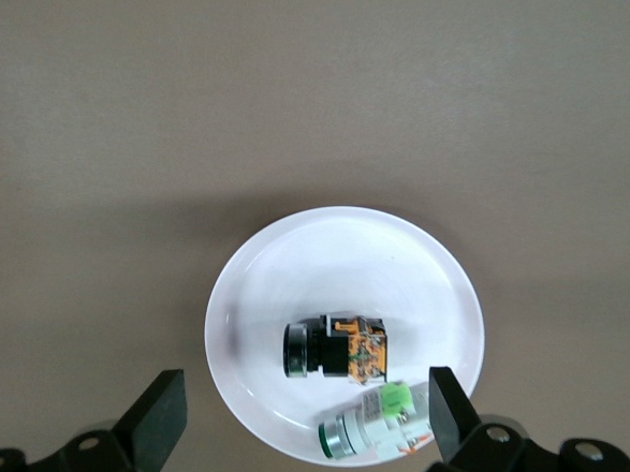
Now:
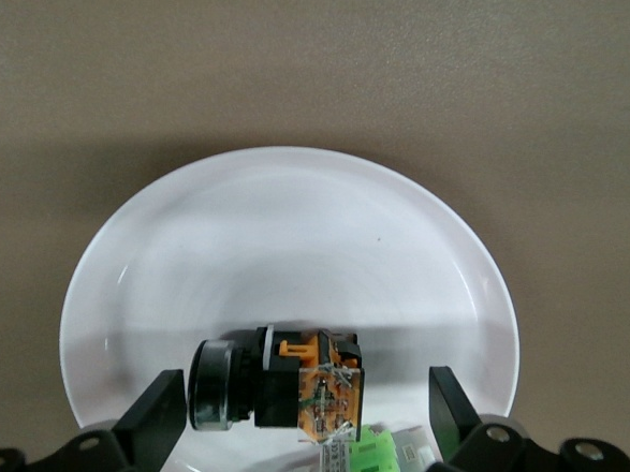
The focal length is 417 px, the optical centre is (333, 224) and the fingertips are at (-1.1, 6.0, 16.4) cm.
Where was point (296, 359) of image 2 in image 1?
[346, 331]
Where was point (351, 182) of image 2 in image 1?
[375, 225]
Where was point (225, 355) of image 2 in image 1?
[303, 332]
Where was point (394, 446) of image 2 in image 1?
[410, 392]
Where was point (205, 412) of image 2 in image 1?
[294, 363]
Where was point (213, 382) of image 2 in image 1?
[297, 346]
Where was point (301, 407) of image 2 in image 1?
[349, 359]
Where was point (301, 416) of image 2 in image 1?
[350, 366]
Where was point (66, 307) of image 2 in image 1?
[208, 306]
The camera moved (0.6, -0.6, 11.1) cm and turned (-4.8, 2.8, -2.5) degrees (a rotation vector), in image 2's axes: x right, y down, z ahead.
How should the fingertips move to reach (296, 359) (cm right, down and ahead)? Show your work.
Same point in image 1: (346, 331)
Lens distortion: small
Corrected for the turn = (346, 331) rotated by (4.8, -2.8, 2.5) degrees = (322, 294)
Parallax in y = 294 − 359 = -65 px
Pixels from centre = 294 − 224 = 70 px
Depth = (focal length × move down − pixels from centre × move ahead) ÷ parallax = (417 × (-0.6) − 70 × 11.1) ÷ (-65) = (-250.2 − 777) ÷ (-65) = -1027.2 ÷ (-65) = 15.8 cm
Right of the camera = (x − centre x) × depth ÷ focal length = (296 − 333) × 15.8 ÷ 417 = -1.4 cm
Down from the camera = (y − centre y) × depth ÷ focal length = (359 − 224) × 15.8 ÷ 417 = 5.1 cm
From the fingertips = (right, down, depth) − fingertips = (-1.4, 5.1, 15.8) − (-1.1, 6.0, 16.4) = (-0.3, -0.9, -0.6) cm
Between the fingers? yes
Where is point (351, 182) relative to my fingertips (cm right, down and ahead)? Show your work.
Same point in image 1: (375, 225)
Lens distortion: small
Corrected for the turn = (375, 225) rotated by (4.8, -2.8, 2.5) degrees = (355, 191)
Parallax in y = 191 − 182 = 9 px, too small to triangulate
Estimated depth ≈ 16.0 cm
Right of the camera = (x − centre x) × depth ÷ focal length = (351 − 333) × 16.0 ÷ 417 = 0.7 cm
Down from the camera = (y − centre y) × depth ÷ focal length = (182 − 224) × 16.0 ÷ 417 = -1.6 cm
From the fingertips = (right, down, depth) − fingertips = (0.7, -1.6, 16.0) − (-1.1, 6.0, 16.4) = (1.8, -7.6, -0.4) cm
Between the fingers? no
